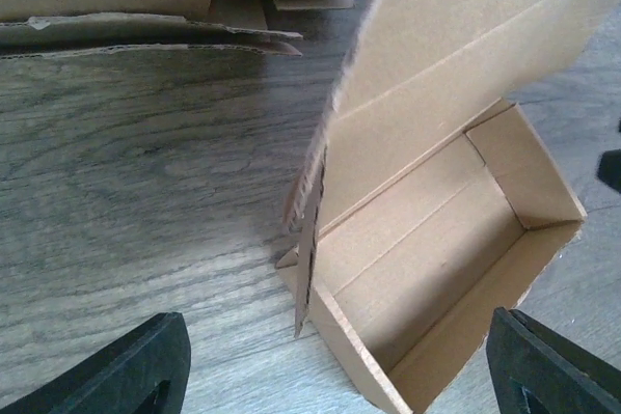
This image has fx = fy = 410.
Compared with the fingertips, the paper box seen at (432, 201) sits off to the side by 2.6 inches to the right.
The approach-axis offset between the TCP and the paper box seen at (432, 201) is 7.3 inches.
